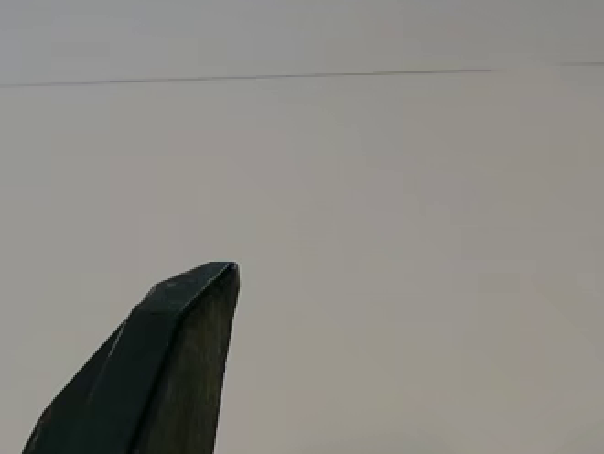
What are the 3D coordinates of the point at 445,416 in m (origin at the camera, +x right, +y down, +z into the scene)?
(0.042, 0.056, 0.207)

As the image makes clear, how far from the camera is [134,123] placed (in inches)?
14.39

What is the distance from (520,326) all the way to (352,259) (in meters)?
0.07

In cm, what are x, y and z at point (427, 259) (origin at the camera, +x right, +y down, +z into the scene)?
(4.7, 1.2, 26.5)

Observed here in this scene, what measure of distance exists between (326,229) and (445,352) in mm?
79

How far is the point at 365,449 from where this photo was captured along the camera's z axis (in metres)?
0.20

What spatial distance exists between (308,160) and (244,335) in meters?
0.11

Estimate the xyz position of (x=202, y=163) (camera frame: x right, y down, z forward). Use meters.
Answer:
(-0.044, -0.028, 0.331)

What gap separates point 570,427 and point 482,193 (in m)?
0.12

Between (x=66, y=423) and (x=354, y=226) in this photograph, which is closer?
(x=66, y=423)

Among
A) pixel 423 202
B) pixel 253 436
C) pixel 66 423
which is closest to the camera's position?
pixel 66 423

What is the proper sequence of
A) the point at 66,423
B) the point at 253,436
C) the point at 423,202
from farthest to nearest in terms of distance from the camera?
the point at 423,202
the point at 253,436
the point at 66,423

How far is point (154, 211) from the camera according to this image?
304mm

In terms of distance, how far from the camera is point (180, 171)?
1.075 ft

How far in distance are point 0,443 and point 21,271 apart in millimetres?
80

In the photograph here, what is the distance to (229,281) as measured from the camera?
117 millimetres

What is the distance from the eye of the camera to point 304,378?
22.6cm

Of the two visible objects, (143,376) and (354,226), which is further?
(354,226)

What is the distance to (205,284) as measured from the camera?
0.352 feet

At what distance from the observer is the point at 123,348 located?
9.1cm

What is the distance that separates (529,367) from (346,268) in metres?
0.08

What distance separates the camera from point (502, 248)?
266 mm
